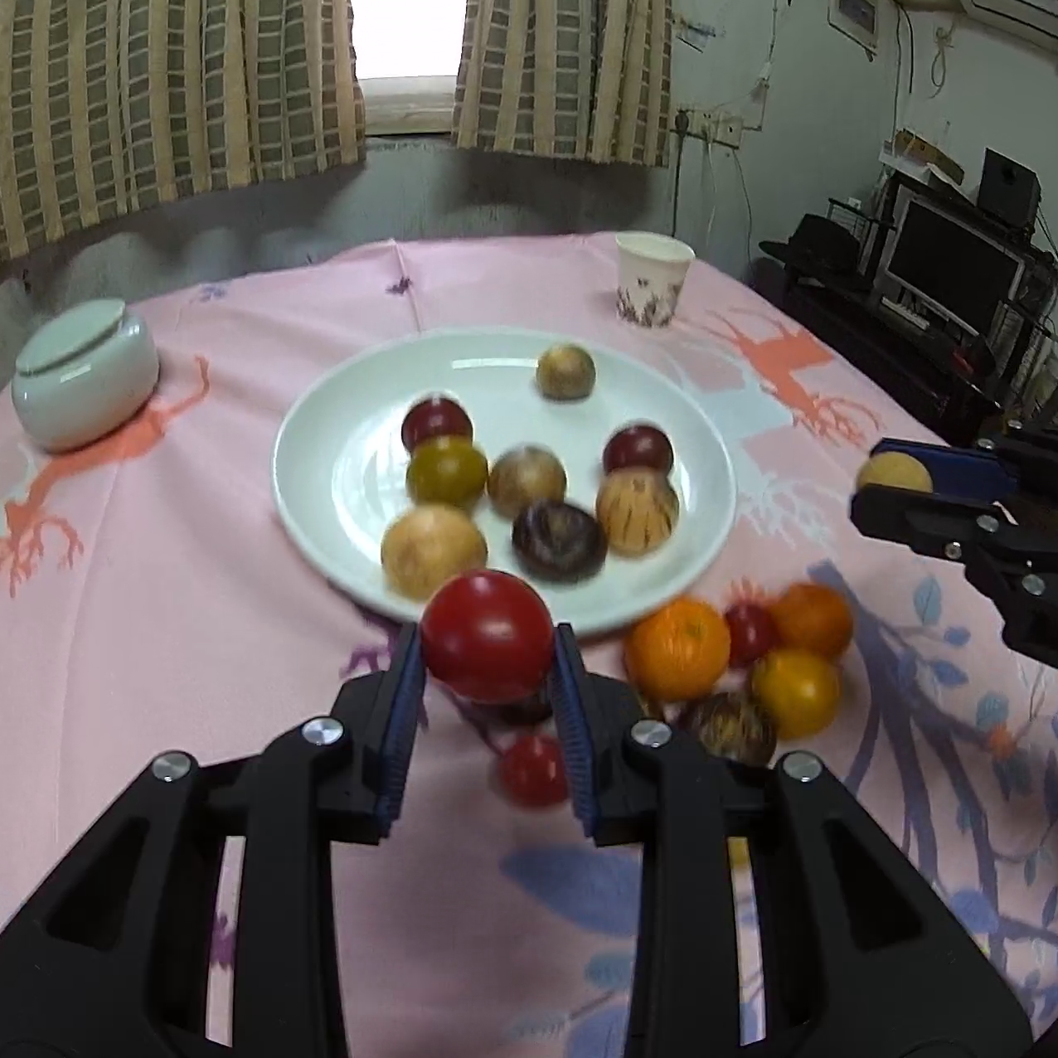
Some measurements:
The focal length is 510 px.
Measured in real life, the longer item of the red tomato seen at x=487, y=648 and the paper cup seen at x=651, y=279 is the paper cup.
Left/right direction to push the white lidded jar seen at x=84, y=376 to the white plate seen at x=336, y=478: right.
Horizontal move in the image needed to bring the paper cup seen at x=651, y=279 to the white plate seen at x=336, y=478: left.
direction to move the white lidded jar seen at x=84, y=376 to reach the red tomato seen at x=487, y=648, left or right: right
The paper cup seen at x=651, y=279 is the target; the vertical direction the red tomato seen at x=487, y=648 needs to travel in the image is up.
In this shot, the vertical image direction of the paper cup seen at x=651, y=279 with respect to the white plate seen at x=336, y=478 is up.
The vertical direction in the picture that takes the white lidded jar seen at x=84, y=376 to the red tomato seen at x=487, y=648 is down.
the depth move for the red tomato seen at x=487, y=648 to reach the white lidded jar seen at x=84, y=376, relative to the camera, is farther
